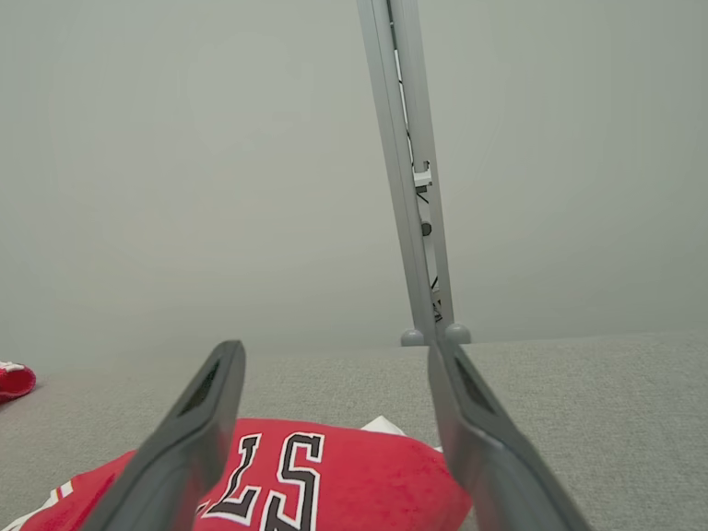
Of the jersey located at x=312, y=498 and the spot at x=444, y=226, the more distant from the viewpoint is the spot at x=444, y=226.
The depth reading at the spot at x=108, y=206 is 76.6 centimeters.
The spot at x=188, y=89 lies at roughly 67.5 centimeters from the camera.
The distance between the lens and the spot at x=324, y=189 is 68.8 centimeters.
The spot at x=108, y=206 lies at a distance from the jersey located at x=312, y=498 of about 73.6 centimeters.
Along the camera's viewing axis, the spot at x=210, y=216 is 73.7 centimeters out.
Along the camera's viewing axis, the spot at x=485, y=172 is 64.2 centimeters out.
